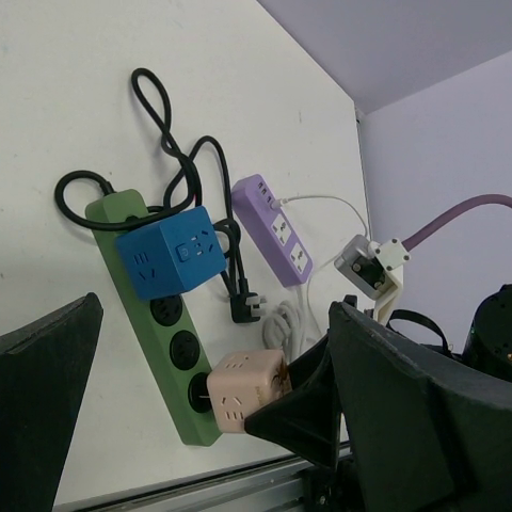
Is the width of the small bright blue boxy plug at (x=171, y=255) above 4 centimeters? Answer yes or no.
Yes
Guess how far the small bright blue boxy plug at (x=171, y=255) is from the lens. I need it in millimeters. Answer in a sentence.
From the lens, the small bright blue boxy plug at (x=171, y=255) is about 319 millimeters away.
